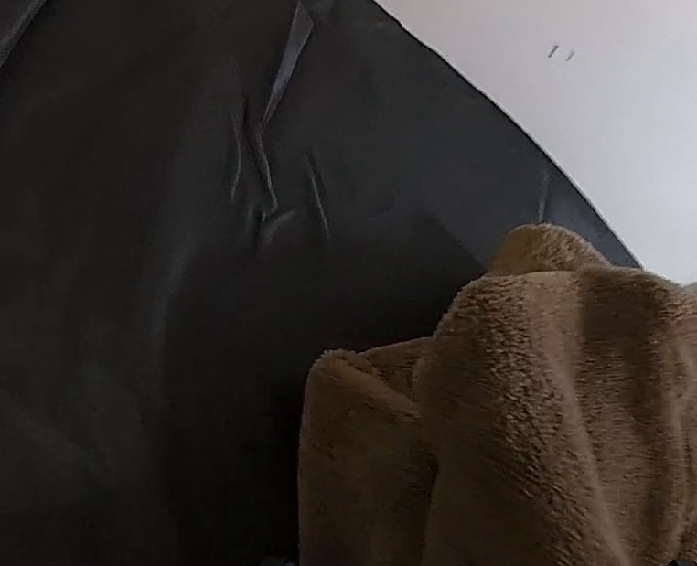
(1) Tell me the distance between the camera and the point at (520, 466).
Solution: Around 93 mm.
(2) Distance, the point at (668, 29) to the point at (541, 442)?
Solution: Around 1482 mm.
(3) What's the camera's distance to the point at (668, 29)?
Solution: Around 1168 mm.
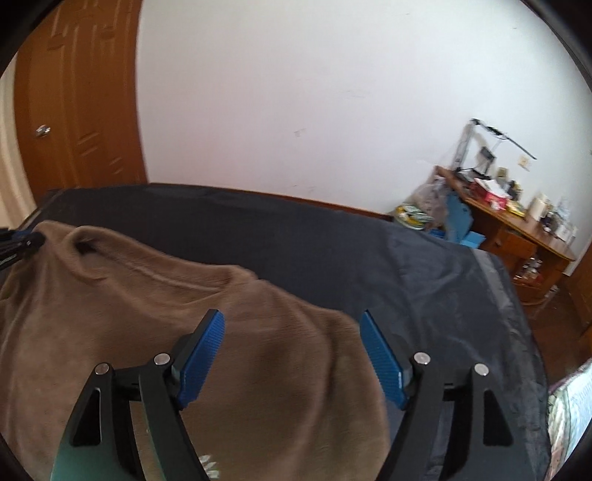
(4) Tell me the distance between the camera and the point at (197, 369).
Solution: Around 73 mm.
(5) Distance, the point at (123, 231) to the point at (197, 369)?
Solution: Around 324 mm.
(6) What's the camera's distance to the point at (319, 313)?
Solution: Around 200 mm.
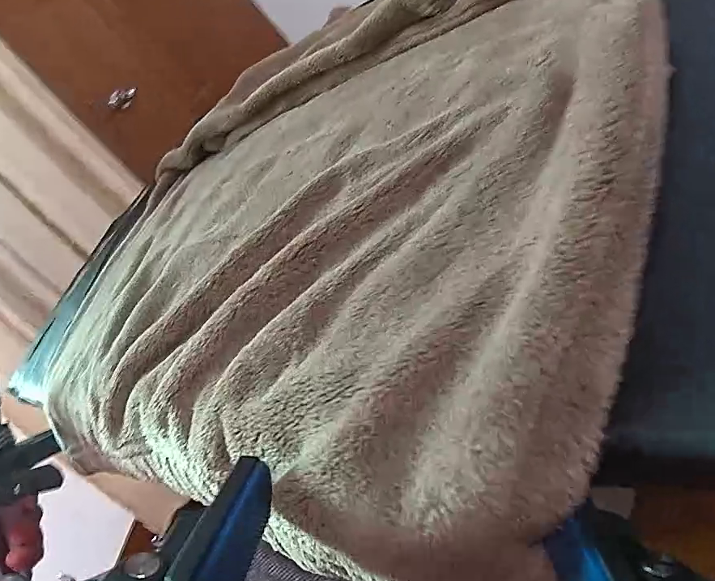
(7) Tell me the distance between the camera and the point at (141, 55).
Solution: Around 1554 mm.
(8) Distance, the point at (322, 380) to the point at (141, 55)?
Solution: Around 1855 mm.
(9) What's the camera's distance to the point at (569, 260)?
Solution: Around 106 mm.
